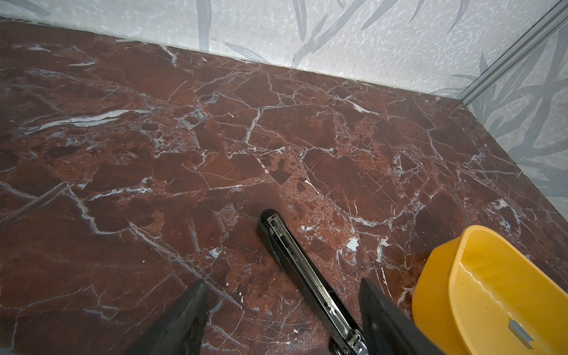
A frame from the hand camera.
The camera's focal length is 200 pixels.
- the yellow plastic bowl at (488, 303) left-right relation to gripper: right
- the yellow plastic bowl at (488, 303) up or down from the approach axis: down
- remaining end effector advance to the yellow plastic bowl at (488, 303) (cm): 10.4
